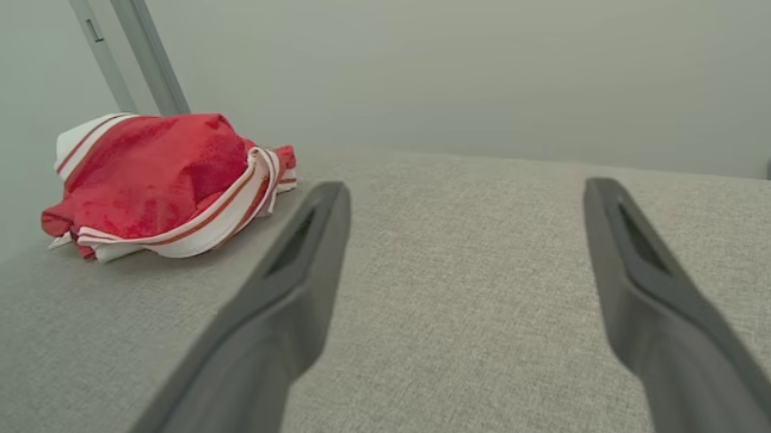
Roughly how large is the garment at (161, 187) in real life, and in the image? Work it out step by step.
Real span ~ 16.6 cm
Opposite edges: (65, 187), (294, 187)
Span in pixels = 294 - 65 = 229 px
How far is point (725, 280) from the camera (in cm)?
29.5
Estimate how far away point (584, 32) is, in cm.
67.8
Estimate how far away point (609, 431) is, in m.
0.23
